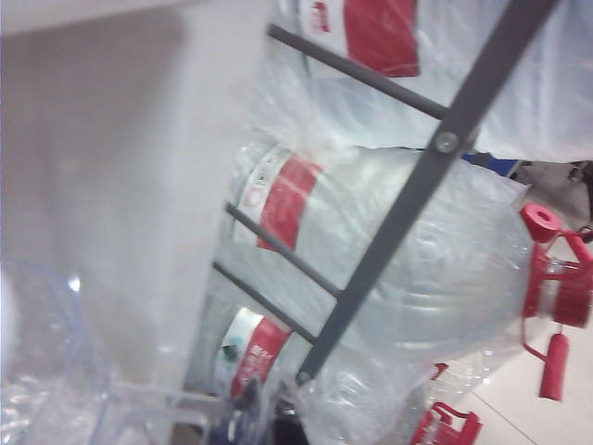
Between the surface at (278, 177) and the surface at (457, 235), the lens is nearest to the surface at (457, 235).
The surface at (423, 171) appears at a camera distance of 26.9 centimeters.
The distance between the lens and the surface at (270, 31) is 34.6 centimeters.
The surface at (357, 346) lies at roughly 45.2 centimeters from the camera.
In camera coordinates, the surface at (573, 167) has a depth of 193.6 centimeters.
